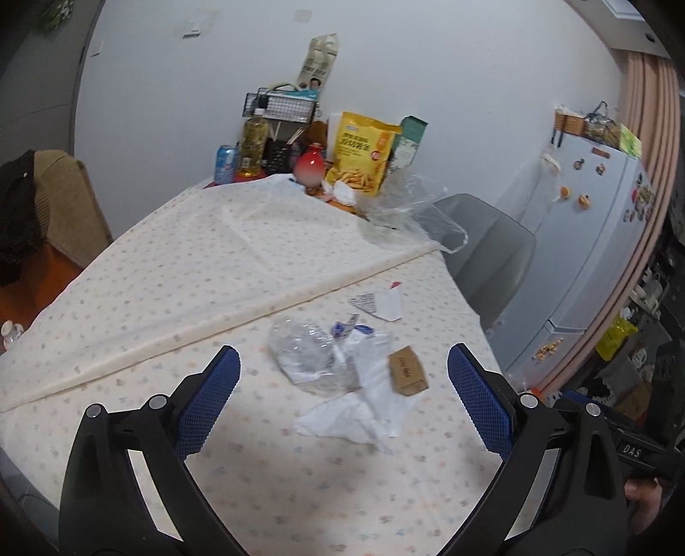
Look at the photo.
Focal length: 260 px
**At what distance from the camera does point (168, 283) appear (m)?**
0.306 m

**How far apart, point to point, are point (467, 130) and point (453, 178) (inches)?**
9.4 in

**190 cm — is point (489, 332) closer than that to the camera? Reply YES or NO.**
YES

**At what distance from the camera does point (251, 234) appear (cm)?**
47.8 cm

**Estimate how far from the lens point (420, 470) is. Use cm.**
19.9 cm

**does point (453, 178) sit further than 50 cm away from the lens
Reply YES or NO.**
YES

